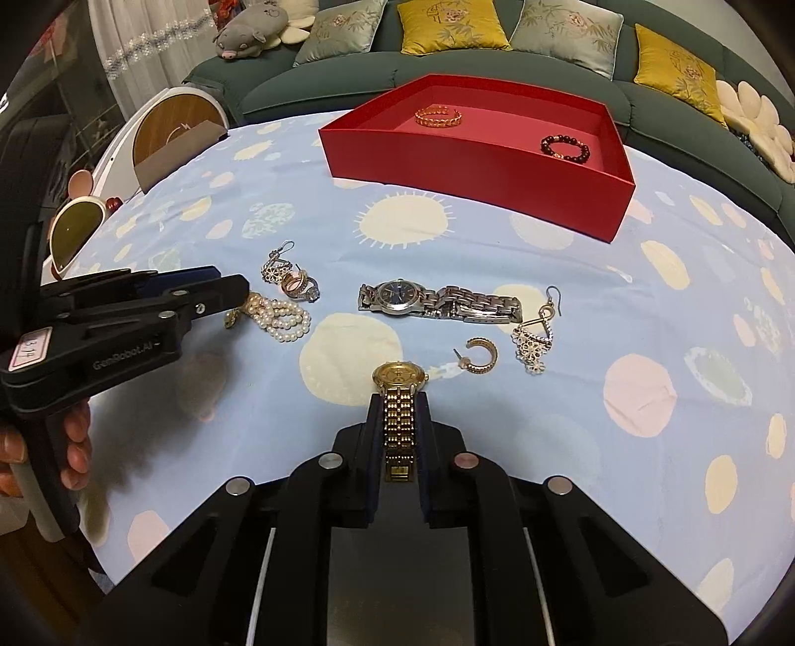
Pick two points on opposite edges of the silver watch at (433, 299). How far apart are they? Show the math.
Actual span ≈ 8.6 cm
Endpoints: (359, 293), (520, 308)
Span in pixels = sqrt((520 - 359)^2 + (308 - 293)^2) = 162 px
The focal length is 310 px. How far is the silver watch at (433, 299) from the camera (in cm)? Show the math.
Distance = focal length * actual span / span in pixels = 310 * 8.6 / 162 = 16.5 cm
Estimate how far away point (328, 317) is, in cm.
16.4
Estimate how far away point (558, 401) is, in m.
0.121
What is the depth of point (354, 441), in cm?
9.1
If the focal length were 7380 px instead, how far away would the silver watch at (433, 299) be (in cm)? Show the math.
Distance = focal length * actual span / span in pixels = 7380 * 8.6 / 162 = 391.8 cm
